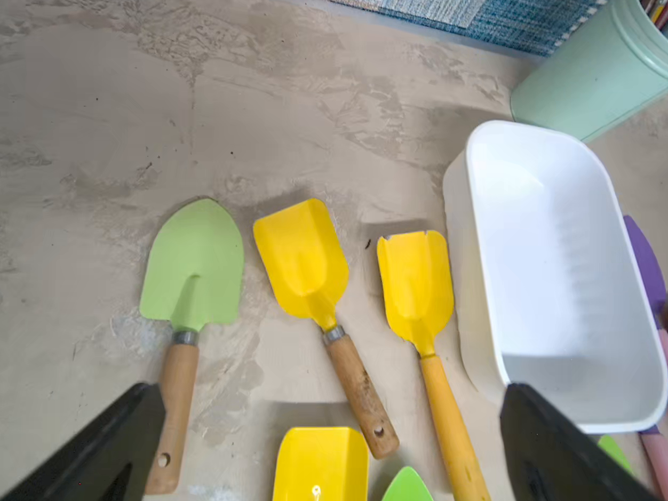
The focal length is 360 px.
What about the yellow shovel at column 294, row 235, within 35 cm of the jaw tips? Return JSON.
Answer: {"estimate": true}
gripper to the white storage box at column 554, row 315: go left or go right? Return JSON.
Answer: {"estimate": "right"}
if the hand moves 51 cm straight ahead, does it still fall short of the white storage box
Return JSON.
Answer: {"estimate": false}
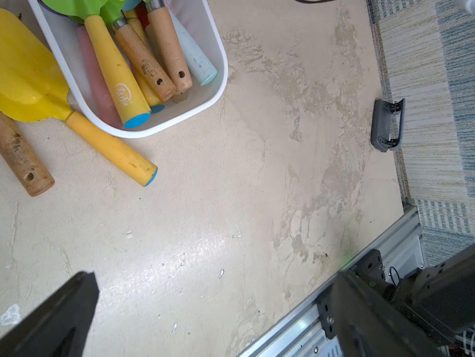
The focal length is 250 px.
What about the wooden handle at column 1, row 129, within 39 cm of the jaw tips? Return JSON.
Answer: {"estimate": true}
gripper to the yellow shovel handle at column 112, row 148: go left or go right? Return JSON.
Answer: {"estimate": "left"}
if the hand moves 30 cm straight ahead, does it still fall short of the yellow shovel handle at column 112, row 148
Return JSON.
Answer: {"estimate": false}
